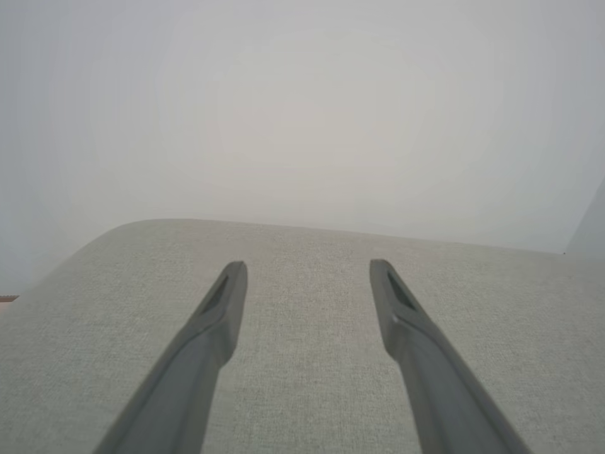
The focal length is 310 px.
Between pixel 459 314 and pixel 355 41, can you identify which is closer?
pixel 459 314

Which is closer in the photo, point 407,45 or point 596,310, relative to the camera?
point 596,310

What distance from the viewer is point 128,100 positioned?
60.1cm

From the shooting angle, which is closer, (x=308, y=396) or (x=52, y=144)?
(x=308, y=396)

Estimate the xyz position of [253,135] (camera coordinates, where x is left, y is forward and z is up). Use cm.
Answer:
(9.8, 62.7, 18.5)

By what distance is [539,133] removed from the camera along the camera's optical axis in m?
0.616

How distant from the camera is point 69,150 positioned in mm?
645

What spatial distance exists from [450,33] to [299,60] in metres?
0.278

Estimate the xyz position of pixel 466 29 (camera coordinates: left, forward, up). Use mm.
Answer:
(-298, 531, 357)

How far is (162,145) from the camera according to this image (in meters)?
0.638

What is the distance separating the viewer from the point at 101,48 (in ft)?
1.819

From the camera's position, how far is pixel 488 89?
580 mm

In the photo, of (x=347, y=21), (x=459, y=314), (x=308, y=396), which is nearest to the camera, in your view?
(x=308, y=396)

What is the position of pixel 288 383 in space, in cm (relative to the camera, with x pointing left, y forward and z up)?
(1.1, 24.7, -12.3)

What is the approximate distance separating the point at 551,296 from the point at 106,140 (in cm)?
79.2

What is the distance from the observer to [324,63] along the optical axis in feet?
1.858

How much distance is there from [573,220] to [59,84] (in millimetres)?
1148

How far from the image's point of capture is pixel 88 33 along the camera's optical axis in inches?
21.30

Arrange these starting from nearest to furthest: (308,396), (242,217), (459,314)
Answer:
(308,396), (459,314), (242,217)

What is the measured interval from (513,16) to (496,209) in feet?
1.270

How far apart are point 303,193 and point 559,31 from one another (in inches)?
22.64

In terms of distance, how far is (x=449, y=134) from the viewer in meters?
0.621

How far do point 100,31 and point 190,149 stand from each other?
0.252 m
